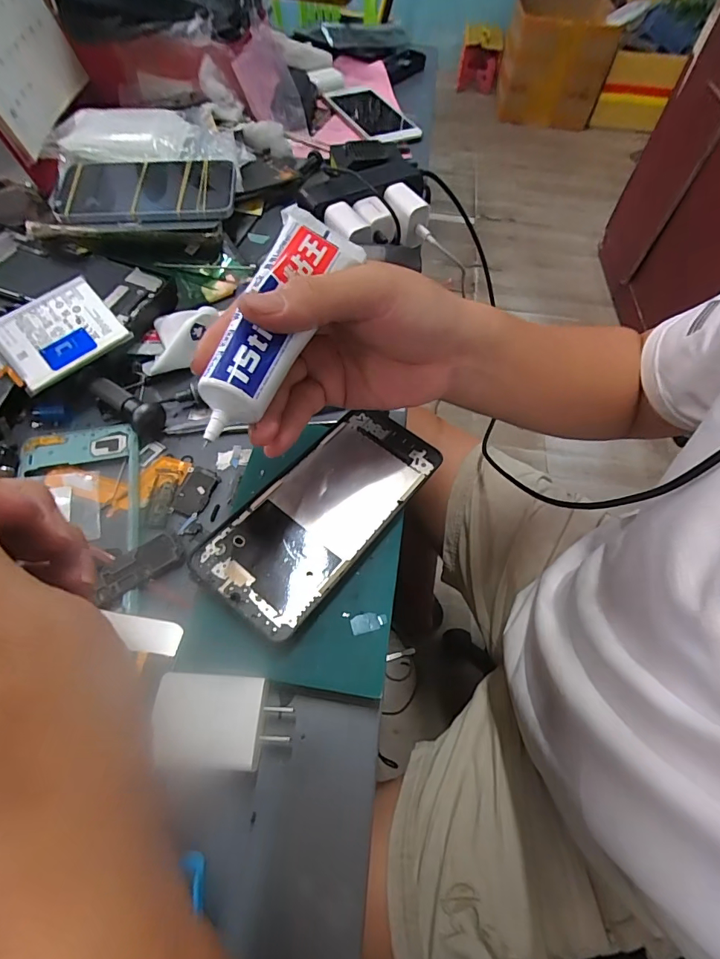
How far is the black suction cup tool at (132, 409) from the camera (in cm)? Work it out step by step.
Edges: (97, 377), (162, 436)
Actual span parallel to the image plane ≈ 6.3 cm
Span in pixels = sqrt((162 - 97)^2 + (436 - 377)^2) = 88 px
Focal length ≈ 440 px
Distance = focal length * actual span / span in pixels = 440 * 6.3 / 88 = 31.5 cm
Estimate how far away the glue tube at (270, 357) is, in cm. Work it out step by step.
Edges: (337, 234), (203, 439)
Actual span parallel to the image plane ≈ 11.5 cm
Span in pixels = sqrt((337 - 203)^2 + (439 - 234)^2) = 245 px
Distance = focal length * actual span / span in pixels = 440 * 11.5 / 245 = 20.7 cm
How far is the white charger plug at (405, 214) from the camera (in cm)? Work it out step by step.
Edges: (397, 183), (419, 244)
Actual span parallel to the image plane ≈ 6.6 cm
Span in pixels = sqrt((419 - 397)^2 + (244 - 183)^2) = 65 px
Distance = focal length * actual span / span in pixels = 440 * 6.6 / 65 = 44.7 cm
